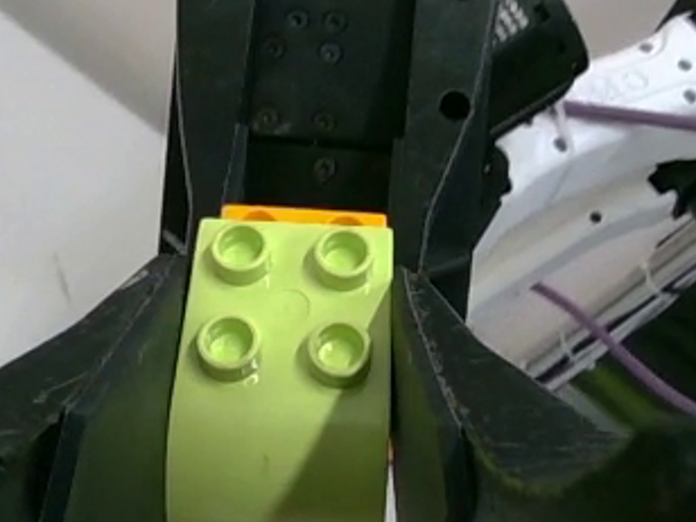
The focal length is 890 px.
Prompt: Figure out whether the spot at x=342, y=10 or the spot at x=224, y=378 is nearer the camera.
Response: The spot at x=224, y=378

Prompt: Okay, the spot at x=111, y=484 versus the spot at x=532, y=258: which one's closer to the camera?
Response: The spot at x=111, y=484

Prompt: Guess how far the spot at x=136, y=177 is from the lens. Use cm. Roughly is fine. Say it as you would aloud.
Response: Seventy-five centimetres

